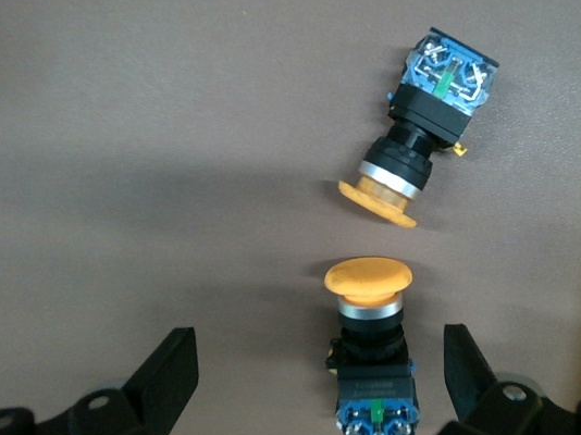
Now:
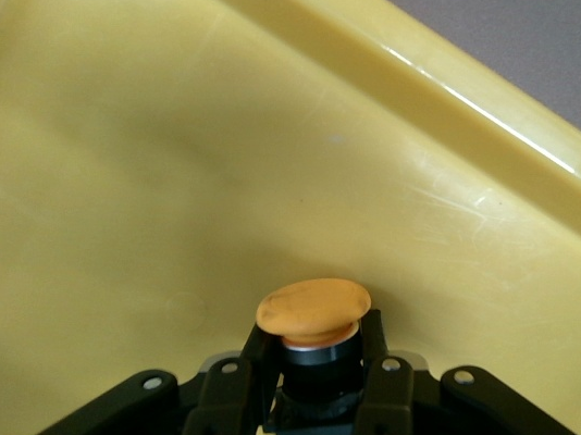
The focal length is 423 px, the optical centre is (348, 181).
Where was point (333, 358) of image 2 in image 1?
moved
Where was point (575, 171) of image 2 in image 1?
out of view
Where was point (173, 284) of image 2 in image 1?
out of view
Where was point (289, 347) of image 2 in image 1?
moved
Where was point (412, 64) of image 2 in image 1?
out of view
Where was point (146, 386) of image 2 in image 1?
on the gripper
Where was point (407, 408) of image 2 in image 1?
on the gripper
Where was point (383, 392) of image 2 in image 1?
on the gripper
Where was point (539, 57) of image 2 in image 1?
out of view
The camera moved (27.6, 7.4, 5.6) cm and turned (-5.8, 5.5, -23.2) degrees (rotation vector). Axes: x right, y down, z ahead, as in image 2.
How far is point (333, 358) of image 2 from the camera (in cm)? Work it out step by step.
Match in image 1: it moved, so can't triangulate
Estimated depth ≈ 12.8 cm
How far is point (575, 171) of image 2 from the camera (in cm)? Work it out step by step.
Match in image 1: out of view, so can't triangulate
Estimated depth ≈ 13.0 cm
